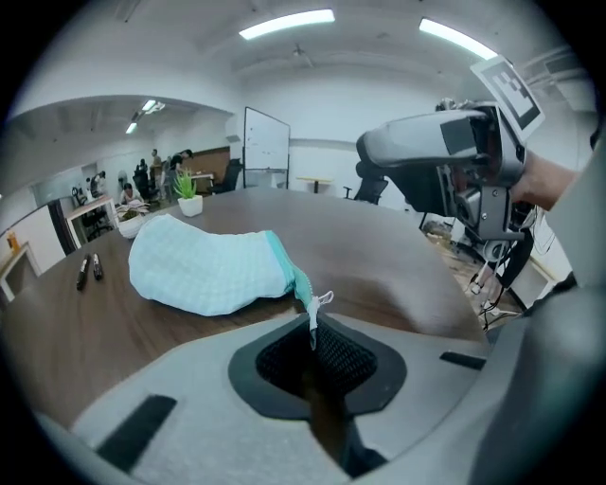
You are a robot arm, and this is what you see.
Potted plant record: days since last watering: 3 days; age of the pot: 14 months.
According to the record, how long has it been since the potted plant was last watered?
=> It has been 3 days since the potted plant was last watered.
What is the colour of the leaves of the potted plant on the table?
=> The leaves of the potted plant are green.
Find the depth of the spot at (326, 149).
=> roughly 2.50 m
Between the spot at (394, 149) and the spot at (344, 168), what's closest to the camera?
=> the spot at (394, 149)
What depth does the camera see the pouch at (204, 269) at?
=> roughly 0.13 m
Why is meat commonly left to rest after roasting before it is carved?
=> Resting helps the meat retain its juices when it is carved.
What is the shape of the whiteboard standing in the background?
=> Rectangular
Is the spot at (343, 176) more distant from the camera than 5 m? Yes or no?
=> no
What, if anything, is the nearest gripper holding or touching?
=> The white drawstring of a cloth pouch
